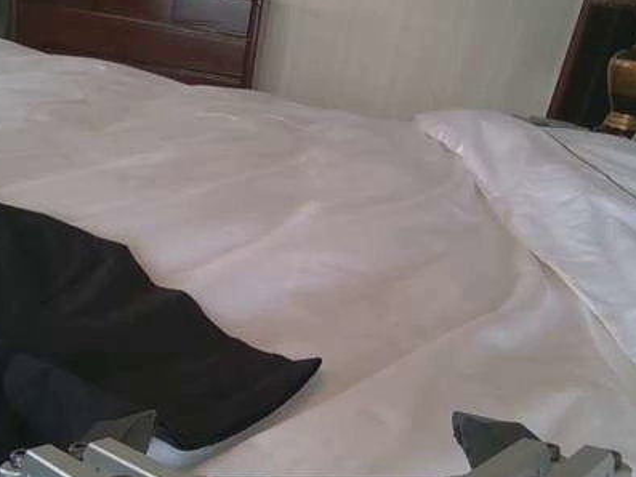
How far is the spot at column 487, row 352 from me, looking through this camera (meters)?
0.42 m.
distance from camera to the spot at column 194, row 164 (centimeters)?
75 cm.
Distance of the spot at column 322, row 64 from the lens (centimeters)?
342 cm.
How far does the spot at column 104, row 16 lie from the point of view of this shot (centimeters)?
286 cm.
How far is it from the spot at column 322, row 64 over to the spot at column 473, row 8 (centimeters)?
81 cm.
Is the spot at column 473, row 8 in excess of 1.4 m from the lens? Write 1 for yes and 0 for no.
1
